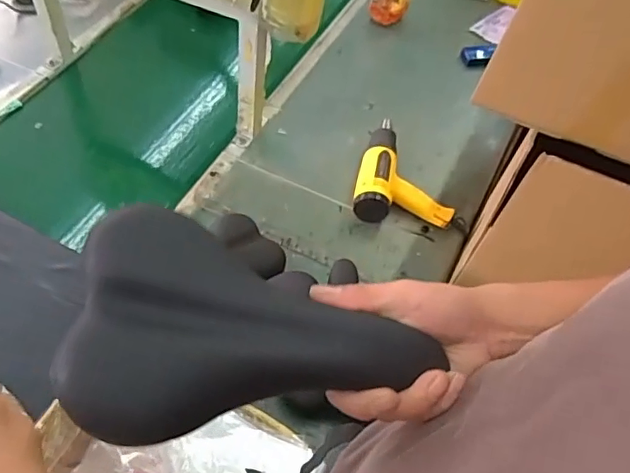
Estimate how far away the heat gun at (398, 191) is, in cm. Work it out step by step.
Edges: (383, 120), (462, 228)
Real span ~ 27.8 cm
Span in the image = sqrt((462 - 383)**2 + (228 - 120)**2) = 134 px
Focal length ~ 520 px
Distance from the camera = focal length * real span / span in the image = 520 * 27.8 / 134 = 107.9 cm
